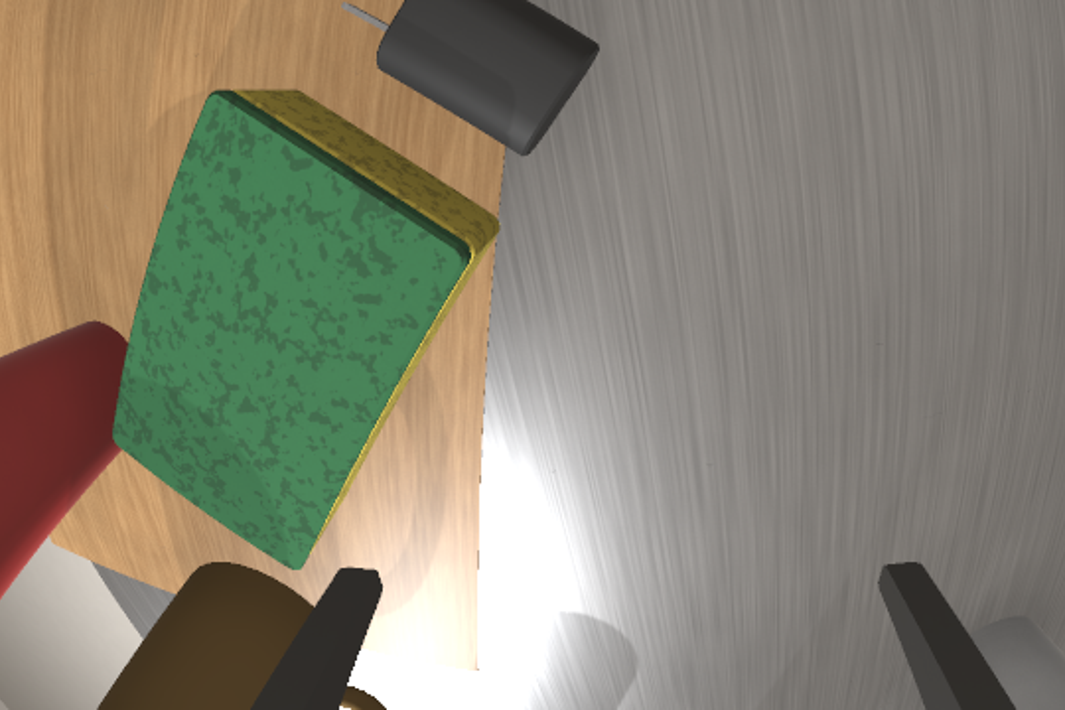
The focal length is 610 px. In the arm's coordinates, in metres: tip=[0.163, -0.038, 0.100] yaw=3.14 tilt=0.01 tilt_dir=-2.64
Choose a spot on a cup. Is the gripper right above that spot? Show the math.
Cup: pixel (48, 438)
Going straight down, the gripper lands at: (625, 378)
Gap right in the image ~ -0.165 m
Gap up in the image ~ 0.007 m (measured parallel to the ground, though from here the point appears below the landing spot)
Image right, in the arm's axes = (cos(yaw), sin(yaw)) = (cos(3.14), sin(3.14)) = (-1.000, 0.002)
Image up, in the arm's axes = (-sin(yaw), cos(yaw)) = (-0.002, -1.000)
Move = gap right * image right + gap up * image up = -0.165 * (-1.000, 0.002) + 0.007 * (-0.002, -1.000) = (0.165, -0.007) m
Target = tip + move = (0.163, -0.038) + (0.165, -0.007) = (0.328, -0.045) m
Distance to move = sqrt(0.165**2 + (-0.007)**2) = 0.165 m
Lined up (within 0.02 m)? 0.165 >= 0.02, so no
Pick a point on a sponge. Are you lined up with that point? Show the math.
Sponge: pixel (286, 312)
Going straight down, the gripper lands at: (625, 378)
Gap right in the image ~ -0.075 m
Gap up in the image ~ 0.035 m
Image right, in the arm's axes = (cos(yaw), sin(yaw)) = (cos(3.14), sin(3.14)) = (-1.000, 0.002)
Image up, in the arm's axes = (-sin(yaw), cos(yaw)) = (-0.002, -1.000)
Move = gap right * image right + gap up * image up = -0.075 * (-1.000, 0.002) + 0.035 * (-0.002, -1.000) = (0.075, -0.035) m
Target = tip + move = (0.163, -0.038) + (0.075, -0.035) = (0.238, -0.073) m
Distance to move = sqrt(0.075**2 + (-0.035)**2) = 0.083 m
Lined up (within 0.02 m)? 0.083 >= 0.02, so no
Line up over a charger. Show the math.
Charger: pixel (486, 62)
Going straight down, the gripper lands at: (625, 378)
Gap right in the image ~ -0.029 m
Gap up in the image ~ 0.085 m
Image right, in the arm's axes = (cos(yaw), sin(yaw)) = (cos(3.14), sin(3.14)) = (-1.000, 0.002)
Image up, in the arm's axes = (-sin(yaw), cos(yaw)) = (-0.002, -1.000)
Move = gap right * image right + gap up * image up = -0.029 * (-1.000, 0.002) + 0.085 * (-0.002, -1.000) = (0.029, -0.085) m
Target = tip + move = (0.163, -0.038) + (0.029, -0.085) = (0.192, -0.123) m
Distance to move = sqrt(0.029**2 + (-0.085)**2) = 0.090 m
Lined up already (within 0.02 m)? 0.090 >= 0.02, so no
